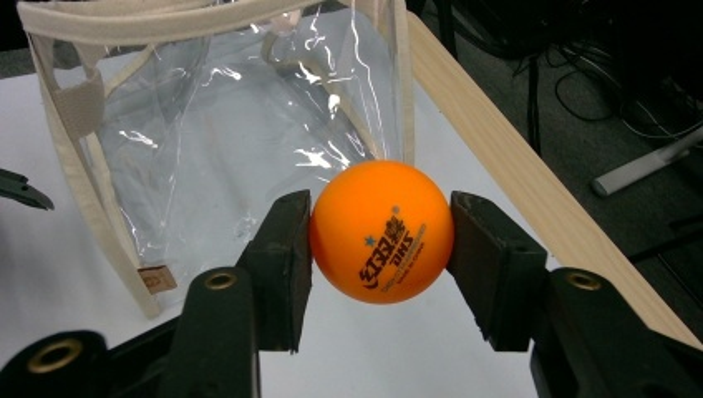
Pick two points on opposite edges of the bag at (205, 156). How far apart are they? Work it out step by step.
True span ≈ 24.1 cm
Edges: (60, 159), (411, 152)
Span in the image = sqrt((411 - 60)^2 + (159 - 152)^2) = 351 px
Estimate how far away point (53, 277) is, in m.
0.28
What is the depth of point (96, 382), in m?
0.05
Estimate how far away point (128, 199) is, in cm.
31.5
